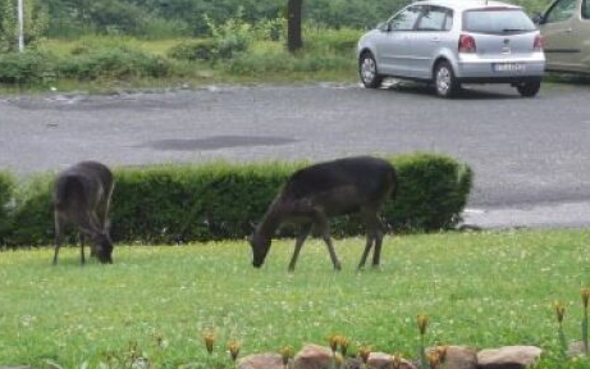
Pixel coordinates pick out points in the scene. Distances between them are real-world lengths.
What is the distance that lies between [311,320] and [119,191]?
12.0 metres

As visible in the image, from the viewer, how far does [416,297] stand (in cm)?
1996

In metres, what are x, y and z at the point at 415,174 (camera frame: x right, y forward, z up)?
(1.29, 30.21, 0.10)

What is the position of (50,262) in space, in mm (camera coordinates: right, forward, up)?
(-2326, 26776, -737)

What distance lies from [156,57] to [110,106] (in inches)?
325

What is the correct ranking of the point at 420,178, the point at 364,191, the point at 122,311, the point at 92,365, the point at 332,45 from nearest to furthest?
the point at 92,365 < the point at 122,311 < the point at 364,191 < the point at 420,178 < the point at 332,45

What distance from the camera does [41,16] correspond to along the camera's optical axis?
69591 mm

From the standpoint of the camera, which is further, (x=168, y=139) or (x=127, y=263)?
(x=168, y=139)

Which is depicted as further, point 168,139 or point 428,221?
point 168,139

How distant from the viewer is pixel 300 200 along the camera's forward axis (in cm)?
2424

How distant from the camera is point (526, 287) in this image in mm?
20297

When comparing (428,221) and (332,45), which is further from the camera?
(332,45)

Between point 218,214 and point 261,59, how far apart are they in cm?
3317

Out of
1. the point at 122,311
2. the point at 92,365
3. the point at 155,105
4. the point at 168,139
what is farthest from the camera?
the point at 155,105

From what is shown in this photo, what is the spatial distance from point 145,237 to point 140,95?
89.0ft

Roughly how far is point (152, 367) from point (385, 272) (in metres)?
12.0

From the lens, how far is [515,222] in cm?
3115

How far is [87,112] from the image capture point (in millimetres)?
51767

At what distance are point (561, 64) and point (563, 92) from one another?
4.08 metres

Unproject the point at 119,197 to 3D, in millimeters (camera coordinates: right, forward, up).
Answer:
(-1865, 29912, -143)

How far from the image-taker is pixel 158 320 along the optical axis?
18.3m

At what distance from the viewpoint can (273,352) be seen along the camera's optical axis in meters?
15.5

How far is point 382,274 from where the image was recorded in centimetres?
2320
